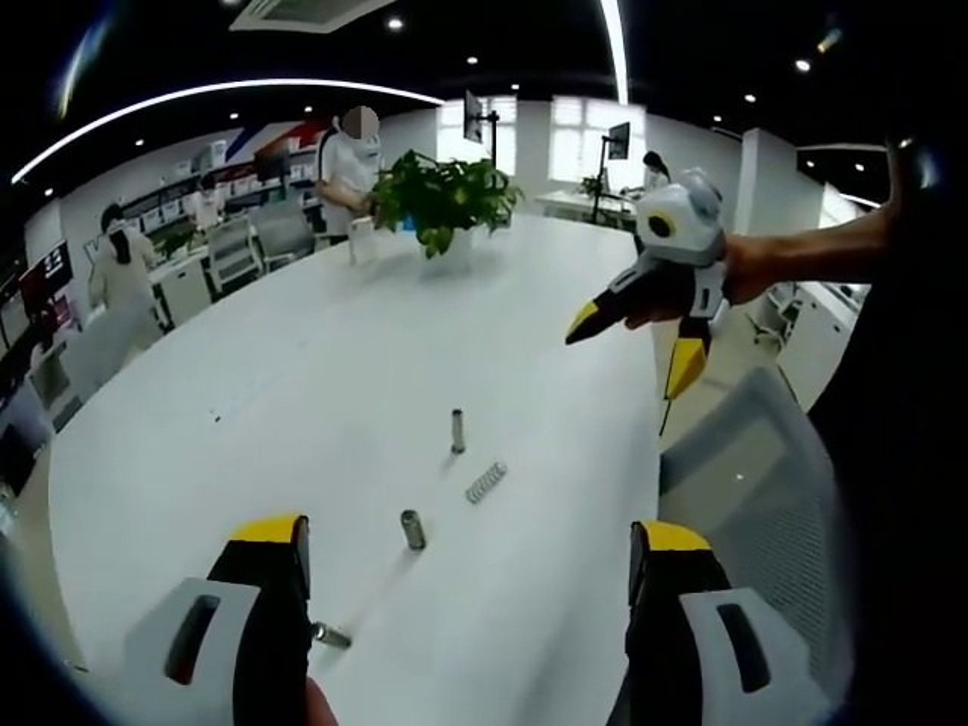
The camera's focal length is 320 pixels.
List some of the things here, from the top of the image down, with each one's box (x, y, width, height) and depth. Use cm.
- black monitor: [463, 91, 21, 53], 159.0 cm
- black monitor: [608, 123, 23, 37], 192.4 cm
- black monitor: [254, 144, 36, 39], 261.2 cm
- green potted plant: [372, 150, 151, 109], 65.2 cm
- green potted plant: [579, 175, 24, 22], 333.5 cm
- white desk: [535, 191, 100, 30], 285.3 cm
- gray mesh chair: [250, 198, 65, 73], 174.8 cm
- gray mesh chair: [207, 215, 53, 78], 208.2 cm
- white desk: [50, 216, 608, 510], 31.7 cm
- metal cylinder: [451, 408, 15, 46], 34.1 cm
- metal spring: [466, 461, 42, 43], 31.9 cm
- metal cylinder: [401, 510, 26, 42], 22.8 cm

